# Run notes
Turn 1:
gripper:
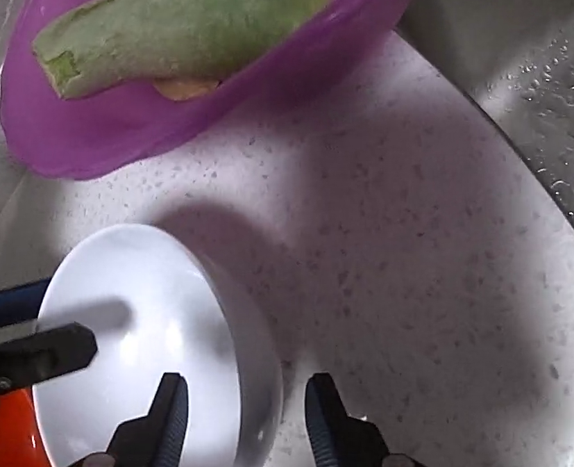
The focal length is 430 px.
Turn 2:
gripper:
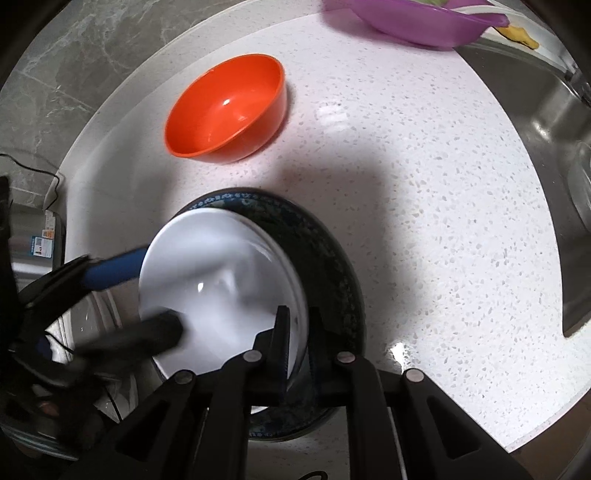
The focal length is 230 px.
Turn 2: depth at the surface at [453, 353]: 114 millimeters.
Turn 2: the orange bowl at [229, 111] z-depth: 193 millimeters.
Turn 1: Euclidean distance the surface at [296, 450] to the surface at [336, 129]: 131 millimeters.
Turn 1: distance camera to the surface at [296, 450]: 147 millimeters.
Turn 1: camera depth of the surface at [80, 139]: 132 millimeters.
